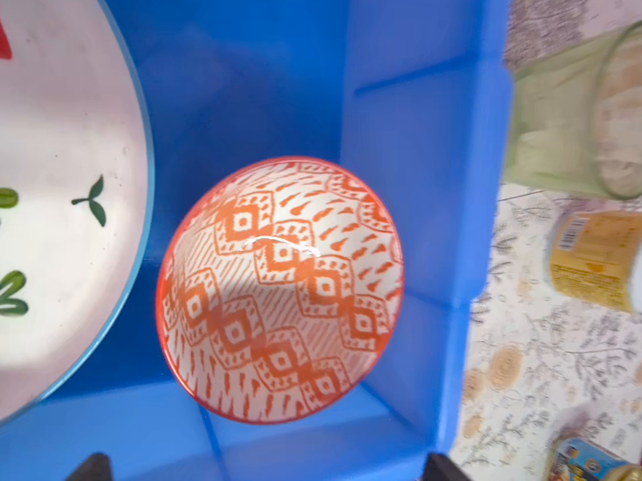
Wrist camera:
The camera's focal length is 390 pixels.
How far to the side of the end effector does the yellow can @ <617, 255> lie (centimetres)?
Right by 26.0 cm
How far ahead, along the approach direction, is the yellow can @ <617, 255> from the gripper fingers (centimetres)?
19.0 cm
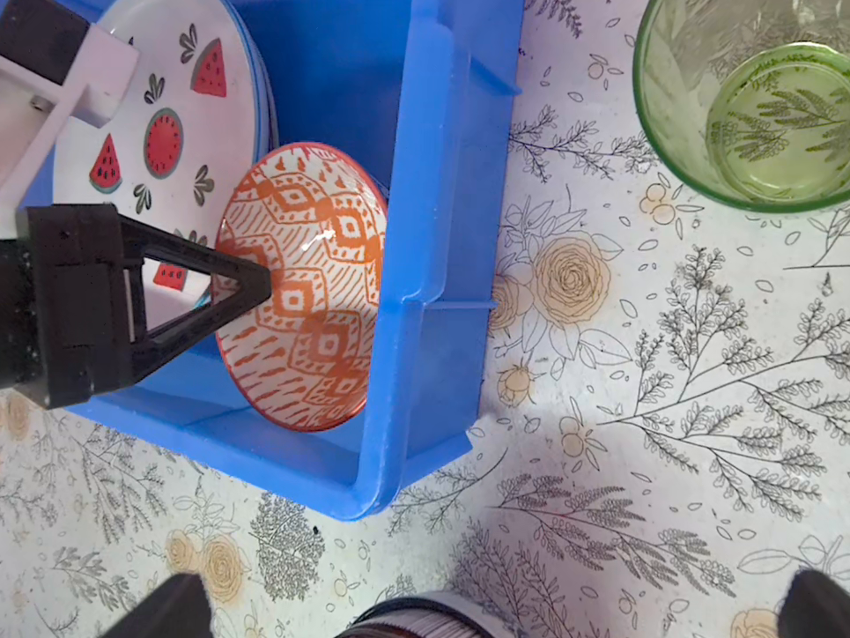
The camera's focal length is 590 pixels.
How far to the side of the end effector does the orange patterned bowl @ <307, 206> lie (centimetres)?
Left by 8.7 cm
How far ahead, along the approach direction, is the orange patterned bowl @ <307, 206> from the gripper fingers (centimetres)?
20.7 cm
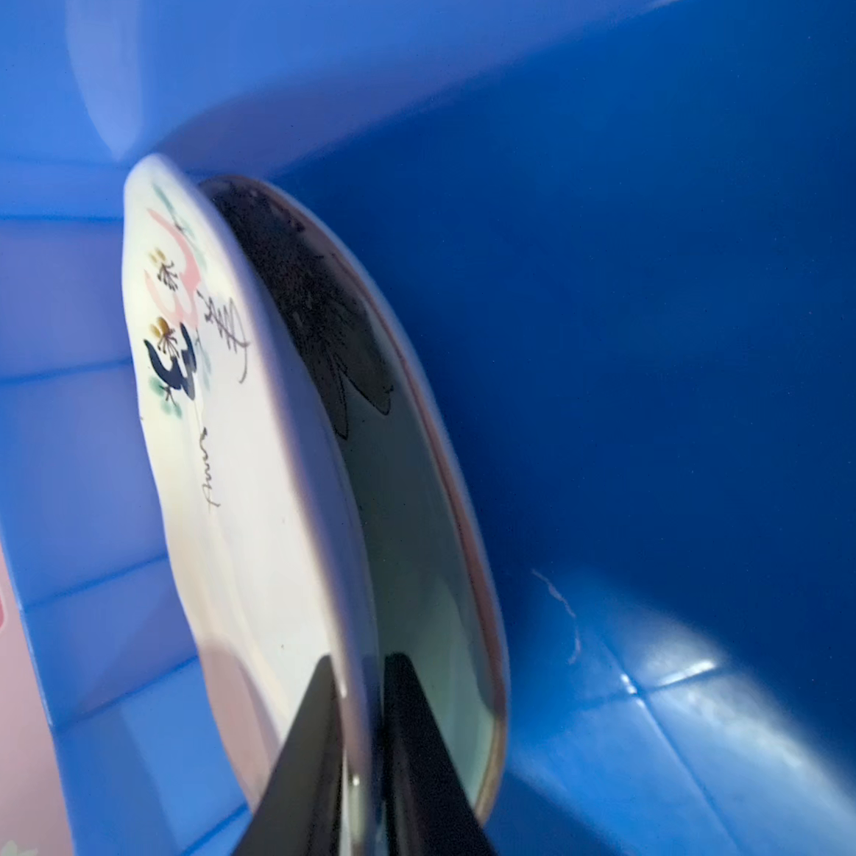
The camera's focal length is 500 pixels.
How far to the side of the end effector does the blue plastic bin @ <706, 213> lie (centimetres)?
Right by 4.9 cm
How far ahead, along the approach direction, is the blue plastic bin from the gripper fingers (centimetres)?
1.1 cm
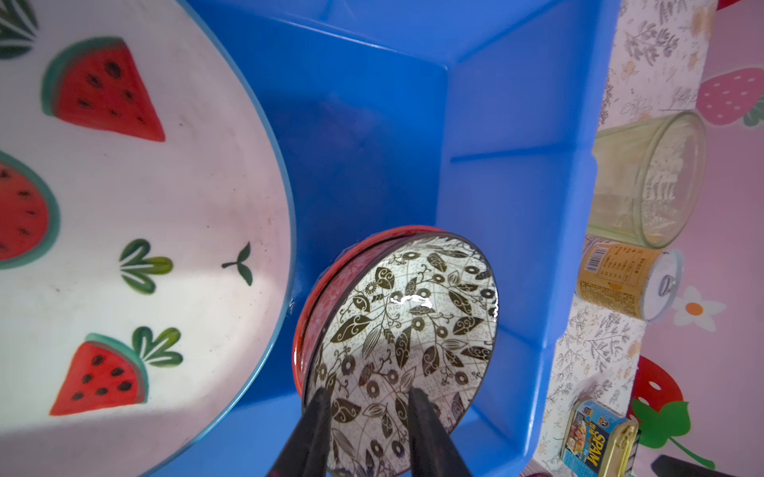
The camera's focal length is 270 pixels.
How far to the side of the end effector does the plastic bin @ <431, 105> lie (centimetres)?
Right by 4.5 cm
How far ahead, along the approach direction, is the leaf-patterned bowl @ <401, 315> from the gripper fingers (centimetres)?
8.0 cm
